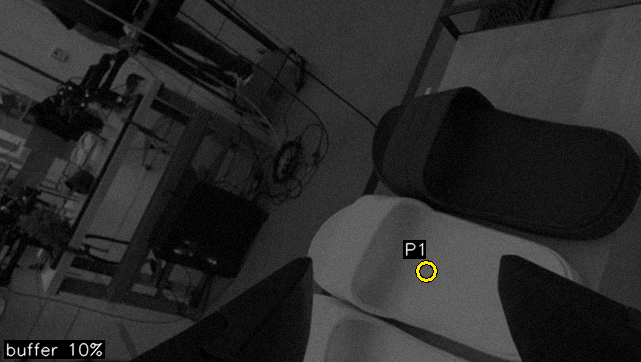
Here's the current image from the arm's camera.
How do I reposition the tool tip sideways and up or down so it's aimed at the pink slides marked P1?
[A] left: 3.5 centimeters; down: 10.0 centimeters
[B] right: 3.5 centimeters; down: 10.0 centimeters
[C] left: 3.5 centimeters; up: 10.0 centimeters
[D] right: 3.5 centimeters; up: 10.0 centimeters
[B]
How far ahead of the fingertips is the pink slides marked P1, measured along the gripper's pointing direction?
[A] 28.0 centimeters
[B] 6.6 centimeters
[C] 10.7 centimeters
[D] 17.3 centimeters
[D]
